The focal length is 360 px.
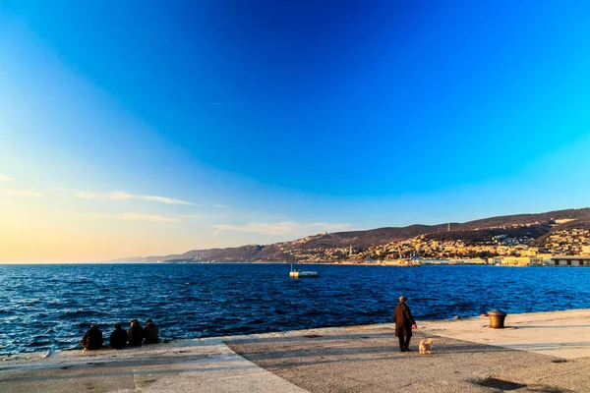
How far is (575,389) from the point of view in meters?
7.81

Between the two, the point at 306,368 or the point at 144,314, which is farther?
the point at 144,314

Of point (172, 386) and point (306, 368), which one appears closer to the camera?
point (172, 386)

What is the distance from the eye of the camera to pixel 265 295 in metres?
54.2

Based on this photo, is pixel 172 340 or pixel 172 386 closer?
pixel 172 386

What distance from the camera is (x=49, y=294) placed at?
5491 centimetres

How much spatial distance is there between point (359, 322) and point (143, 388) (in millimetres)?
23118

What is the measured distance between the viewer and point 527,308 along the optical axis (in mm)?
38938

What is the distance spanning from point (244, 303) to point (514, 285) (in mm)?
63090

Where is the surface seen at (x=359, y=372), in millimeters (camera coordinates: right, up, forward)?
(1712, -4691, 9523)

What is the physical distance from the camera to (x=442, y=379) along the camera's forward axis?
8.78 metres

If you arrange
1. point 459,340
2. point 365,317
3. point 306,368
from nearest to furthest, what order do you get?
point 306,368 → point 459,340 → point 365,317

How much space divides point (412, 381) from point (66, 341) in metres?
23.3

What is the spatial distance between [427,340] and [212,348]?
7293 millimetres

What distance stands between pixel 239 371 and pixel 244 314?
25.0m

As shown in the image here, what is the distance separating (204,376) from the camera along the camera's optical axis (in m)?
9.12

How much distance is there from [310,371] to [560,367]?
22.2 feet

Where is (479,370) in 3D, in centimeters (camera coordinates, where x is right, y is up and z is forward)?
(494, -467, 959)

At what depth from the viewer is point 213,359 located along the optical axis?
11.0 m

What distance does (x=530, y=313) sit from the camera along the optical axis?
72.0 feet

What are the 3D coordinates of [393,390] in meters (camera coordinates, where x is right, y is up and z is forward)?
(2.21, -4.34, 8.01)

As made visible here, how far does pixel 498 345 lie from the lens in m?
13.0

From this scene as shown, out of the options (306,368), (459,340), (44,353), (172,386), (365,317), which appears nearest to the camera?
(172,386)
